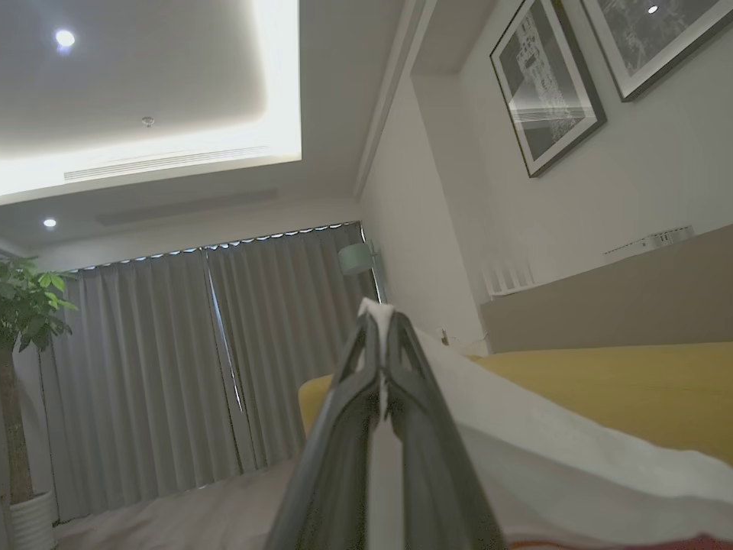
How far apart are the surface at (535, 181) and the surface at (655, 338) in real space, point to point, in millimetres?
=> I'd say 932 millimetres.
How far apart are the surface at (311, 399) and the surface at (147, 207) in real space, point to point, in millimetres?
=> I'd say 2262 millimetres.
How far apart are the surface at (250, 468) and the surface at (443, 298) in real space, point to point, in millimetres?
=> I'd say 2422 millimetres.
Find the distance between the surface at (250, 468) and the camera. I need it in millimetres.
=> Its depth is about 3237 millimetres.
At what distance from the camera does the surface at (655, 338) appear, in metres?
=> About 0.884 metres from the camera.
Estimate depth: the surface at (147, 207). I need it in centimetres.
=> Roughly 335.4 centimetres from the viewpoint.
